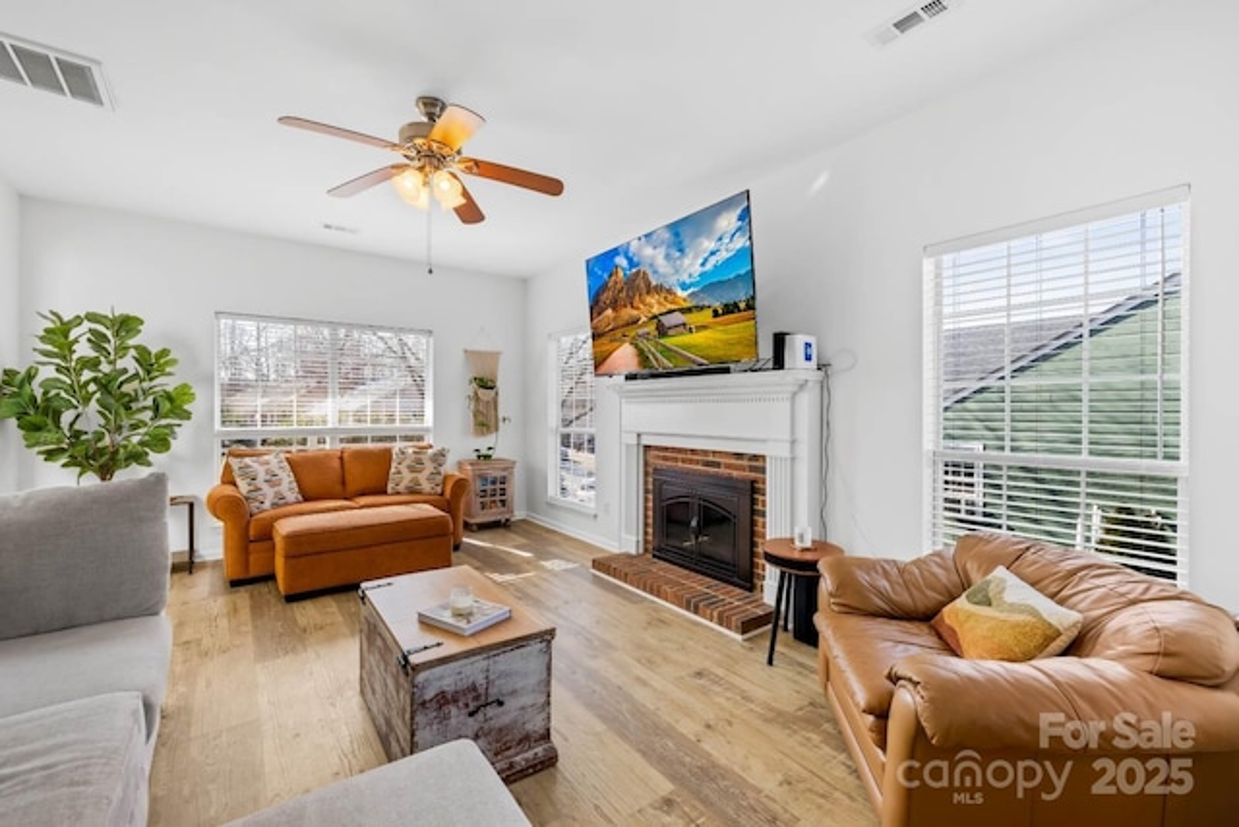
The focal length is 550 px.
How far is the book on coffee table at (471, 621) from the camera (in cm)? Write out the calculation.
Opposite edges: (419, 622), (512, 612)
Real size ~ 33.5 cm
Size in pixels = sqrt((512 - 419)**2 + (622 - 612)**2) = 94 px
Distance = focal length * real size / size in pixels = 550 * 33.5 / 94 = 196.0 cm
